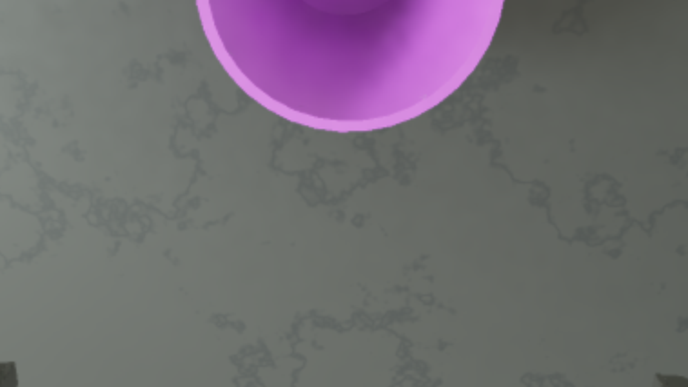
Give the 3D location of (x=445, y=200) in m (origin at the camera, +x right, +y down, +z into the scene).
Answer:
(0.040, 0.003, 0.324)

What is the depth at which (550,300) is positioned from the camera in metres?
0.343

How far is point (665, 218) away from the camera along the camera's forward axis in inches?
12.91

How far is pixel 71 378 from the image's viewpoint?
357 mm

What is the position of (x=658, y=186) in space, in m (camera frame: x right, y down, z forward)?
(0.121, -0.003, 0.322)

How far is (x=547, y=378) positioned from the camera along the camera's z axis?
35.9 cm

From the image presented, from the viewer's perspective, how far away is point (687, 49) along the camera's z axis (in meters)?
0.300

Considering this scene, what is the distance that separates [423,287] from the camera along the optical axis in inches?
13.39

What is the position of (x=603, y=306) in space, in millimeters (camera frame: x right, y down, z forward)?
(106, 46, 344)

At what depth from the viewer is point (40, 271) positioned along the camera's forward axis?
336 mm

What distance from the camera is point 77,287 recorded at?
0.339 m

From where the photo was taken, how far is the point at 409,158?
317mm
